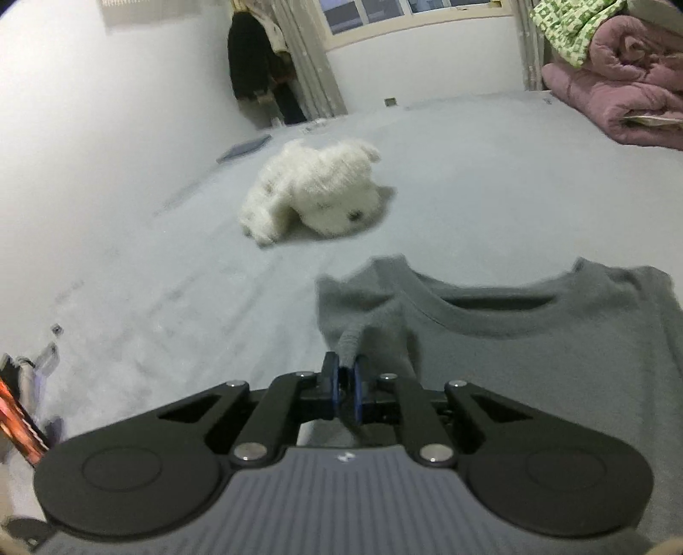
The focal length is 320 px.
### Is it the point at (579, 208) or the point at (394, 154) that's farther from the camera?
The point at (394, 154).

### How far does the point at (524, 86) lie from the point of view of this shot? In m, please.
1.54 meters.

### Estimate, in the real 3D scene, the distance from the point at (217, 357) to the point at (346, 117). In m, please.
1.21 meters.

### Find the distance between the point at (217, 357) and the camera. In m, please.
0.32 meters.

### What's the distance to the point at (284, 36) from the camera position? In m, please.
1.80 meters.

